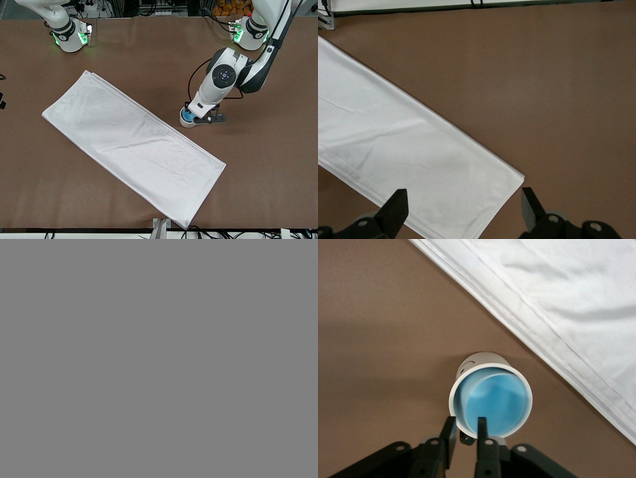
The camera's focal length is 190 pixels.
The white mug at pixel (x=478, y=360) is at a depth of 23.9cm.
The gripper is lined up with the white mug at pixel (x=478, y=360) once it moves 1.0cm right and 5.6cm up.
